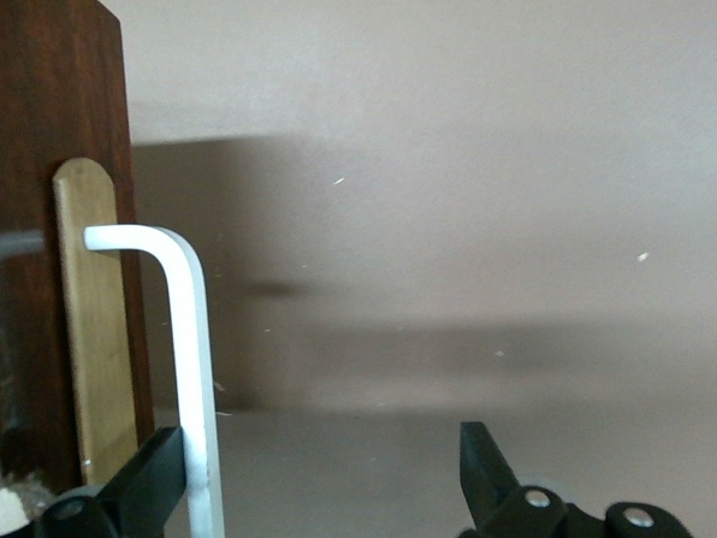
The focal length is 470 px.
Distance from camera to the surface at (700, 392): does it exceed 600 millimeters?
No.
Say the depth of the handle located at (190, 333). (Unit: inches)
5.7 inches.
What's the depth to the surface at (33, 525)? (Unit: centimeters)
10.3 centimeters.
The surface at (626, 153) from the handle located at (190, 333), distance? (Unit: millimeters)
263 millimeters.
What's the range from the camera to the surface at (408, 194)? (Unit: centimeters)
28.3 centimeters.
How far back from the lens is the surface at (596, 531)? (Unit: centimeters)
10.1 centimeters.
